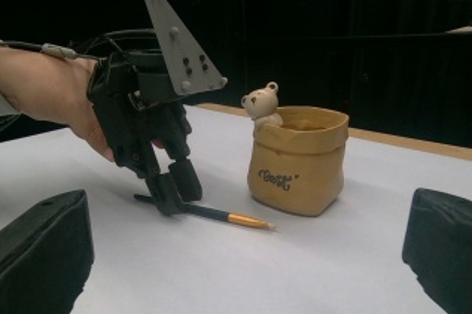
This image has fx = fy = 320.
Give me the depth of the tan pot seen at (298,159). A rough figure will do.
around 25 cm
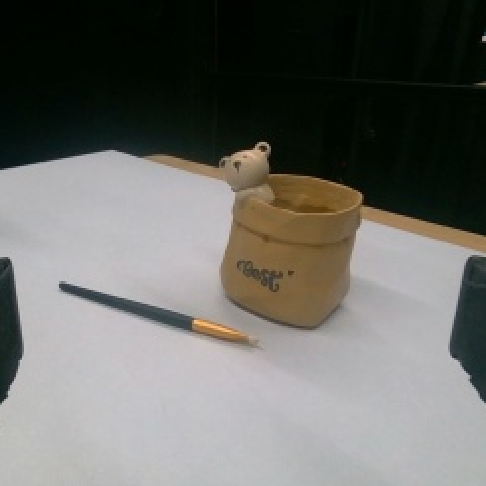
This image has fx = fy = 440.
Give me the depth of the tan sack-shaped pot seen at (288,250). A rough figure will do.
around 25 cm
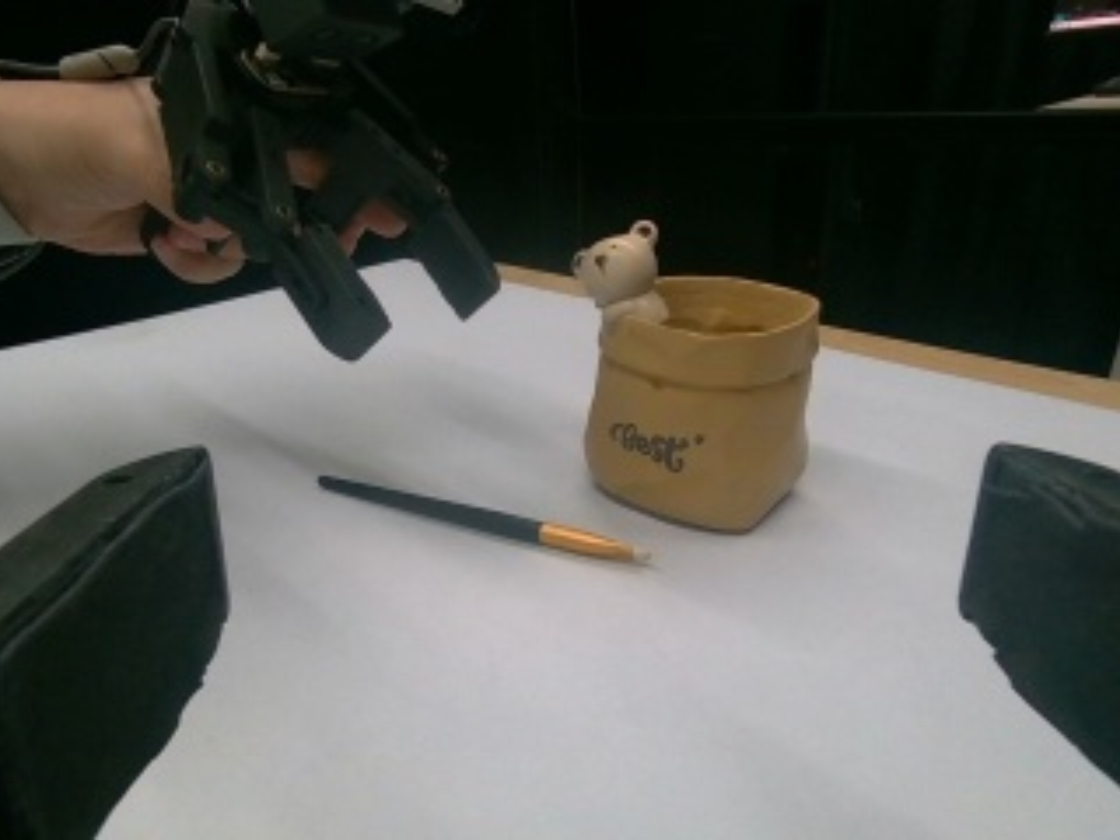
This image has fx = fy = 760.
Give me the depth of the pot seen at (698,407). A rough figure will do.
around 26 cm
